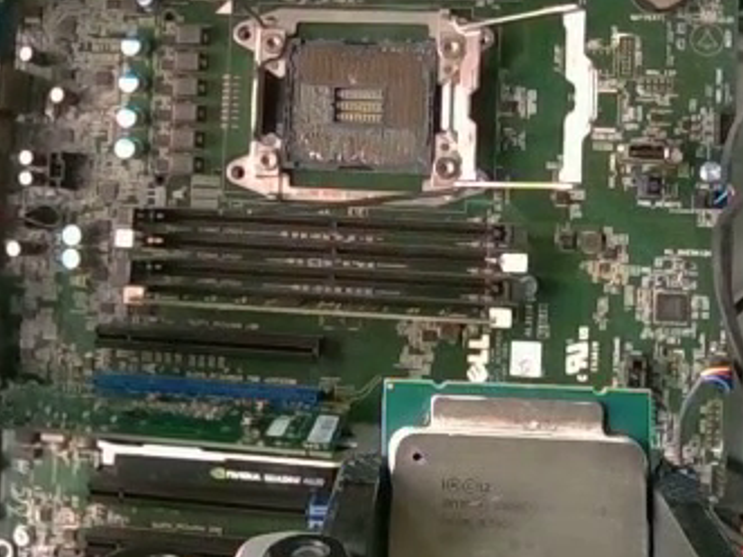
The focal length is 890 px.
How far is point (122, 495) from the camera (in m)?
0.348
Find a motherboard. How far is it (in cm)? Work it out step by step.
Position in the image: (353, 135)
Edges: (5, 241), (707, 248)
Span in pixels = √((707 − 5)² + (248 − 241)²) = 702 px
Physical span ≈ 27.7 cm
Distance = focal length × physical span ÷ span in pixels = 890 × 27.7 ÷ 702 = 35.1 cm
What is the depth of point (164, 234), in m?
0.355
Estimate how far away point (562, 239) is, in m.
0.341
